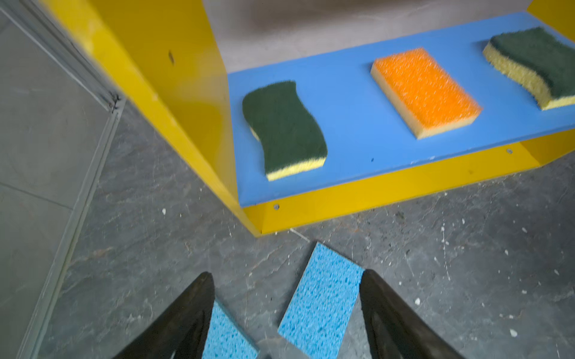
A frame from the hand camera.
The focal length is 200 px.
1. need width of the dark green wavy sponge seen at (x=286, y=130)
65 mm
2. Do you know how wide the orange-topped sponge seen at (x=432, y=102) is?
74 mm
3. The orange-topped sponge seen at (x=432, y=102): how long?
115 mm
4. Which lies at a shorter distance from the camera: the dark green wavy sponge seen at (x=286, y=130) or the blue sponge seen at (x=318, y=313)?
the dark green wavy sponge
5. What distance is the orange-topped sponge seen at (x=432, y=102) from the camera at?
225 mm
